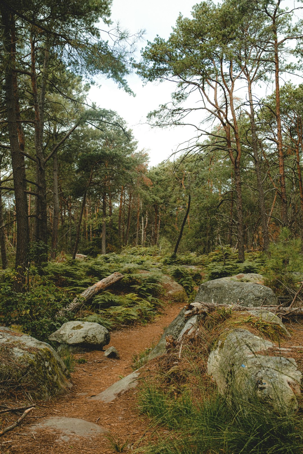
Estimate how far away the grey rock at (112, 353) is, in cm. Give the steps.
Edges: (103, 355), (118, 355)
True span ≈ 31.6 cm
Span in pixels = 118 − 103 = 15 px
Focal length ≈ 280 px
Depth = focal length × true span / span in pixels = 280 × 31.6 / 15 = 589.9 cm
